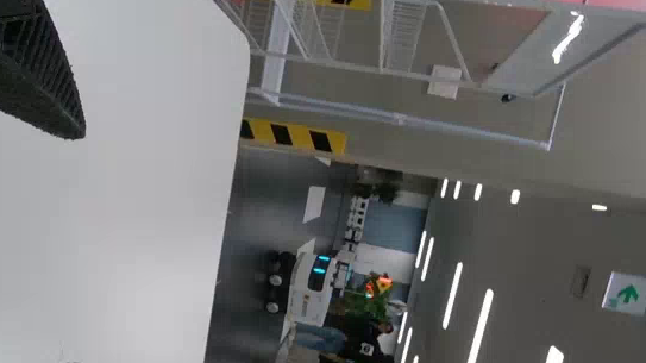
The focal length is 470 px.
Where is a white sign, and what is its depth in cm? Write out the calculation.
Location: (627, 295)
Endpoints: (623, 311), (631, 275)
Apparent span = √((631 − 623)² + (311 − 275)²) = 37 px
Physical span ≈ 22.0 cm
Depth = focal length × physical span / apparent span = 470 × 22.0 / 37 = 279.5 cm
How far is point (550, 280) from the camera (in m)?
4.34
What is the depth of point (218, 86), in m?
0.51
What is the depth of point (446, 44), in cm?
196.4
